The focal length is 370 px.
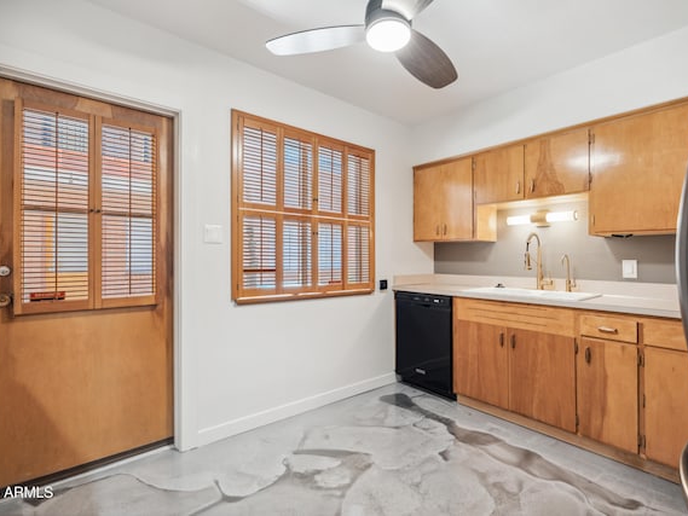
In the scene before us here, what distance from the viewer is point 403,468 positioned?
82.0 inches

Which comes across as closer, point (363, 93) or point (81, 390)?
point (81, 390)

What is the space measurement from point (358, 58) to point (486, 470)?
2680mm

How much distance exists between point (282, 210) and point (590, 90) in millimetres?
2326

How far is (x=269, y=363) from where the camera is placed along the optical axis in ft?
8.89

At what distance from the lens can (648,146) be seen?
2.23 m

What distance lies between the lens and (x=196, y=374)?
2.36m

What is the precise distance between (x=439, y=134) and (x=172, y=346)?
2897 mm

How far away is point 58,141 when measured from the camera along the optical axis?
198 cm

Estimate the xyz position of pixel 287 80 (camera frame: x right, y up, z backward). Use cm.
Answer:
(-43, 136, -282)

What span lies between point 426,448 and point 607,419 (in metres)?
1.08

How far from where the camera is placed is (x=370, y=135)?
342cm

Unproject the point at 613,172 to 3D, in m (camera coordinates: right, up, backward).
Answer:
(1.77, 0.56, -2.37)

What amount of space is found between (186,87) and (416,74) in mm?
1412

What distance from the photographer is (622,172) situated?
2.34 metres

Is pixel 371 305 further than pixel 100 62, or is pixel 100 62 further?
pixel 371 305

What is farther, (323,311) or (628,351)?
(323,311)

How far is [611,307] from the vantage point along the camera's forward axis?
7.02 feet

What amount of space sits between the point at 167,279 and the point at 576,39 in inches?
116

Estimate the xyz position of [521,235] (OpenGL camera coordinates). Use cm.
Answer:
(159, 21, -324)

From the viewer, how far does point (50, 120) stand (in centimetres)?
196
